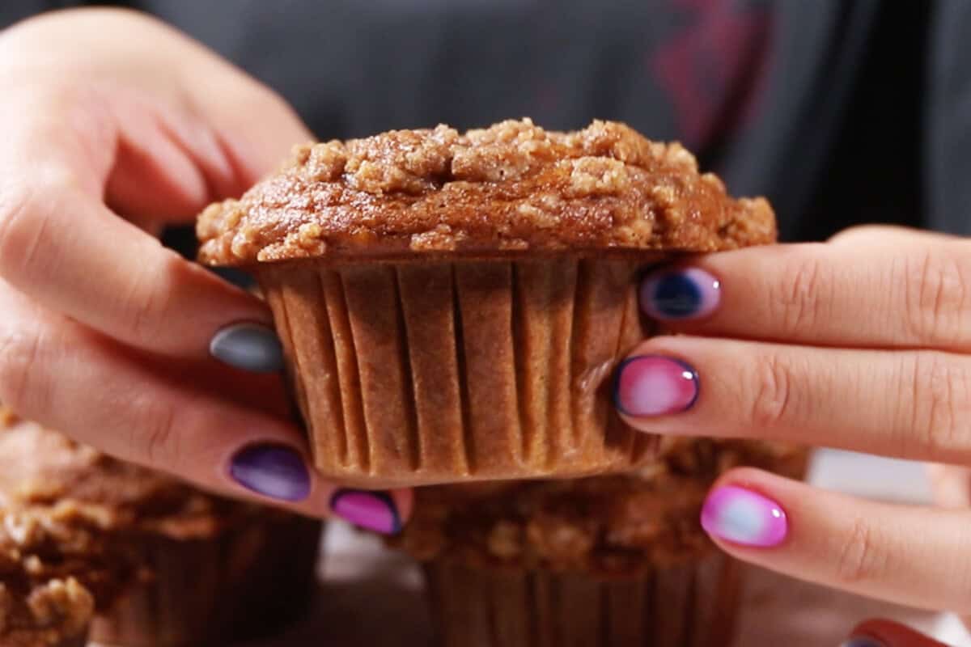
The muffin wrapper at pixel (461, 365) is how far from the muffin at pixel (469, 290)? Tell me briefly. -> approx 13 mm
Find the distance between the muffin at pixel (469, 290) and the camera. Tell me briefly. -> Maybe 211 mm.
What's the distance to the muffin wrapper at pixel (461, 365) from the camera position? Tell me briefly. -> Depth: 218 mm.
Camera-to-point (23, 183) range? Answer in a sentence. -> Point (23, 183) sits about 220 mm away.
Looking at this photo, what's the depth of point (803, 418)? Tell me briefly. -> Depth: 219 mm.
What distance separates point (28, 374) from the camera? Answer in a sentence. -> I'd estimate 231 mm.
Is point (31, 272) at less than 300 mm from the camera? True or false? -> true
